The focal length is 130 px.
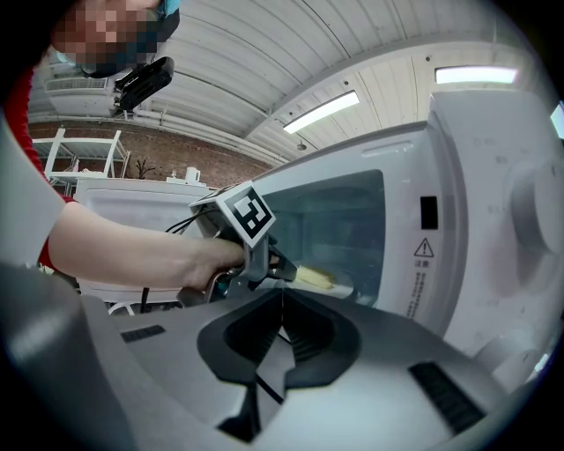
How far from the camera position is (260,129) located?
72.09 inches

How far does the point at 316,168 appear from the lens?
122 millimetres

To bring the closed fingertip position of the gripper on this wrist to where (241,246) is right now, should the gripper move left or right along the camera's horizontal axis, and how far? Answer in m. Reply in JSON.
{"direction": "left", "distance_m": 0.048}

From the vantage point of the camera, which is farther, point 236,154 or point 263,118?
point 236,154

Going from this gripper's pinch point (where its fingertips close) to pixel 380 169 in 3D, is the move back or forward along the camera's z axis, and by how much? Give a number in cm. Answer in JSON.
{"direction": "back", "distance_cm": 2.5}

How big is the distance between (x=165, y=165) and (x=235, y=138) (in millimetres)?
1172

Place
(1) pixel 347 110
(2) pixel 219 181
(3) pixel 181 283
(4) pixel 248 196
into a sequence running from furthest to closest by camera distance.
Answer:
(2) pixel 219 181
(1) pixel 347 110
(4) pixel 248 196
(3) pixel 181 283

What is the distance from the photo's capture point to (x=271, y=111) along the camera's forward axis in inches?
60.49

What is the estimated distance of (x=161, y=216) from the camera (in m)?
0.177

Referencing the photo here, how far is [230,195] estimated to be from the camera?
0.468 feet

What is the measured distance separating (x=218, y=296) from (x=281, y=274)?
0.378 ft

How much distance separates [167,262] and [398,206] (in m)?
0.207

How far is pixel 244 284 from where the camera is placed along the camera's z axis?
0.504 ft

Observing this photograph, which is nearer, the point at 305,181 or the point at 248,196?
the point at 305,181

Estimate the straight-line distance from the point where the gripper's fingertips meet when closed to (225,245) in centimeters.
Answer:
8.4

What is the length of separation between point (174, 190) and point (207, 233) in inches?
3.95

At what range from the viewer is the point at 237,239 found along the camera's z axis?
17.4 cm

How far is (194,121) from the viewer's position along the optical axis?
5.511 ft

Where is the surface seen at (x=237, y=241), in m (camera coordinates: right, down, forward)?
(-0.061, 0.025, 0.175)

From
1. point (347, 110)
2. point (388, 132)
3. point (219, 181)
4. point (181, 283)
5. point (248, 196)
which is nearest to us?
point (388, 132)

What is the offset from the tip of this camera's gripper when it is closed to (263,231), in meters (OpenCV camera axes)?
(-0.017, -0.043, 0.061)

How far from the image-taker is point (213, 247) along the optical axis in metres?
0.143

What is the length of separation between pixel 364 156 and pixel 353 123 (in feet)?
8.371

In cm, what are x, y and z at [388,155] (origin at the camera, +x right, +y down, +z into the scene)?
(7.7, -4.9, 7.5)

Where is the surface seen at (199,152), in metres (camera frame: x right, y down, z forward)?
(-1.366, -1.165, 1.830)

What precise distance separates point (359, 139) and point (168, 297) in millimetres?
342

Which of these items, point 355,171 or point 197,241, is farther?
point 197,241
